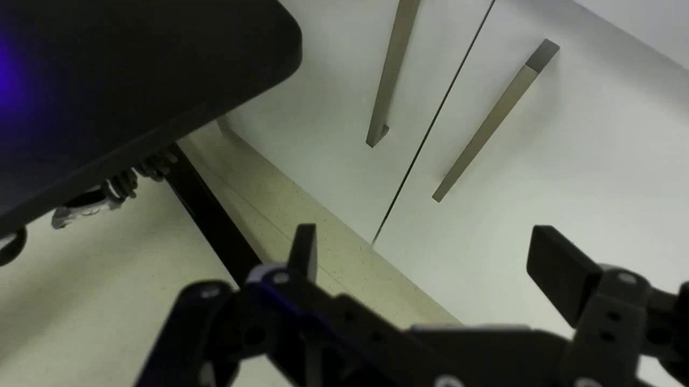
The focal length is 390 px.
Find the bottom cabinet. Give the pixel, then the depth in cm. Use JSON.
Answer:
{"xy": [592, 160], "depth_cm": 32.8}

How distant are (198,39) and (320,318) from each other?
0.638 feet

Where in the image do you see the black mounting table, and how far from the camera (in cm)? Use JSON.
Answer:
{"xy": [162, 59], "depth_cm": 21.7}

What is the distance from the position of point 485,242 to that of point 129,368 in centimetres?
83.6

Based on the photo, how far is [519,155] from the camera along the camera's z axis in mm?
379

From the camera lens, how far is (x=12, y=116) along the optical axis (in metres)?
0.193

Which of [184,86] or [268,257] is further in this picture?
[268,257]

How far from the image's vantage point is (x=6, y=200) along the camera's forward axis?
17.7 centimetres

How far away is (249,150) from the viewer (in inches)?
45.72

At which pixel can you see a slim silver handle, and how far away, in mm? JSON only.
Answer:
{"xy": [484, 131], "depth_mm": 344}

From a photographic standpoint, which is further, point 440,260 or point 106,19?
point 440,260

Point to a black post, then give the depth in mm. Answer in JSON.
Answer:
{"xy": [209, 214], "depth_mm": 1073}

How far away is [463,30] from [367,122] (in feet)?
0.778

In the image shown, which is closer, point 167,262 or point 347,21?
point 347,21

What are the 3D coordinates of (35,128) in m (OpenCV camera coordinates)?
(-0.151, -0.032, 0.191)

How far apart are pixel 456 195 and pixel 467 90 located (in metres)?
0.181

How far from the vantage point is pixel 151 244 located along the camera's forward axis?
1.022 metres

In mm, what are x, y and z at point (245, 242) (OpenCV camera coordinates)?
(-271, 126, 1051)

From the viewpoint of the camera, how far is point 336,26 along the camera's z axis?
434 millimetres

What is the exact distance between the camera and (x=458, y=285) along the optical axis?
30.29 inches

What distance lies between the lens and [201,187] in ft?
3.601
